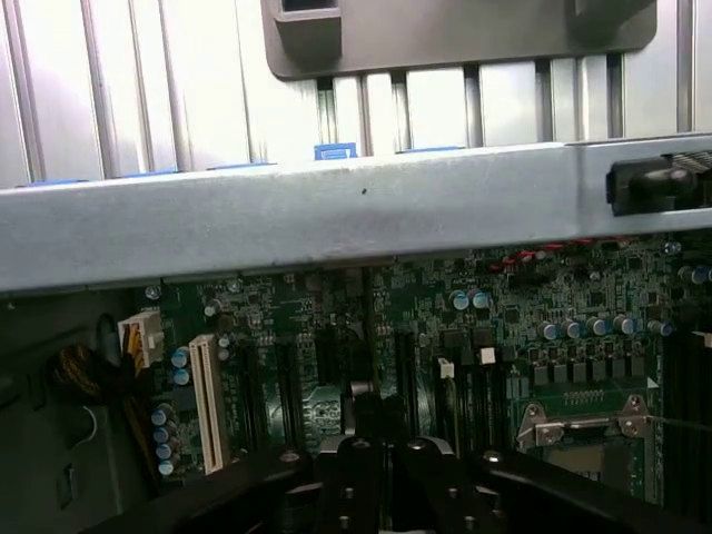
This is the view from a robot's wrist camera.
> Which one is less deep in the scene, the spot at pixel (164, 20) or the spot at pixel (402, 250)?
the spot at pixel (402, 250)
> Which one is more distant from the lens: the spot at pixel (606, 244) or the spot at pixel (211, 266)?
the spot at pixel (606, 244)
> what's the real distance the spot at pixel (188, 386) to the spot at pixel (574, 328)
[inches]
7.9 inches
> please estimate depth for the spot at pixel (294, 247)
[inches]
2.9 inches
